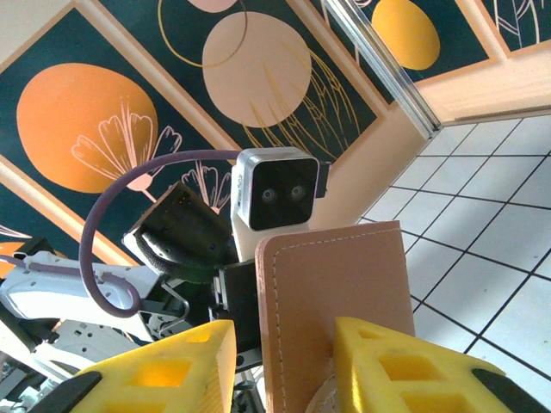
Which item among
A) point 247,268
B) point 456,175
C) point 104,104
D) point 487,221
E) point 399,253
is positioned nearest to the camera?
point 399,253

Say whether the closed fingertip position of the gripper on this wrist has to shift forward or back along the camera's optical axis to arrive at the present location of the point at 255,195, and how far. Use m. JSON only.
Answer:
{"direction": "forward", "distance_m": 0.093}

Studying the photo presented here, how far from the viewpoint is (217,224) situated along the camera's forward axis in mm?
269

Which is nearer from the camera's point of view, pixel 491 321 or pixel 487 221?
pixel 491 321

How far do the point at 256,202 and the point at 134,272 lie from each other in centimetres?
22.1

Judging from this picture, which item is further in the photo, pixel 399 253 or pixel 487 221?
pixel 487 221

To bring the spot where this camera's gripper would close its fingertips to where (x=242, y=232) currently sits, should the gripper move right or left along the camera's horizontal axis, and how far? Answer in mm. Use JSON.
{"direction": "left", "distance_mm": 21}

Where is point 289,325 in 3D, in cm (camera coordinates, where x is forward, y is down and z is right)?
(9.0, 3.1, 0.4)

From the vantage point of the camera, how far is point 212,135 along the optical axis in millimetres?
761

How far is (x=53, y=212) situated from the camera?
27.47 inches

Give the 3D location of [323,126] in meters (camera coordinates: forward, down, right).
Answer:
(0.829, -0.203, 0.117)

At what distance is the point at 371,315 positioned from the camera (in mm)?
104

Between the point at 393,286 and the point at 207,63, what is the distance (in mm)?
737

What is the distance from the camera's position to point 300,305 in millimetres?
92

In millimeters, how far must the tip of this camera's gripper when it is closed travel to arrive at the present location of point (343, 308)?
20

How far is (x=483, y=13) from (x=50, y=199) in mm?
881

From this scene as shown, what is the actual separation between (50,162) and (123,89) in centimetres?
20.7

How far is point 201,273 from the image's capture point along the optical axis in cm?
26.3

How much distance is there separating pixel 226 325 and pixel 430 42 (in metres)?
0.794

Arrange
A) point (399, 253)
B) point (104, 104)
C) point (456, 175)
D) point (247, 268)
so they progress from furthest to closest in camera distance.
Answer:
point (104, 104) > point (456, 175) > point (247, 268) > point (399, 253)

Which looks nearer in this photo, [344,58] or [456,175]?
[456,175]

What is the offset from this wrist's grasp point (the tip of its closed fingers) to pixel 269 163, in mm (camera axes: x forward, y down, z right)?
(89, -59, -5)

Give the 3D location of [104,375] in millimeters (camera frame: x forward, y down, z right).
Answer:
(62, 31, -32)

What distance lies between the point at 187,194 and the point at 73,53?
596 mm

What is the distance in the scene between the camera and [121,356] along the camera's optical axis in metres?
0.070

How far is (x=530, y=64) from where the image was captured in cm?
57.8

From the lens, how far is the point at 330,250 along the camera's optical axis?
0.098 m
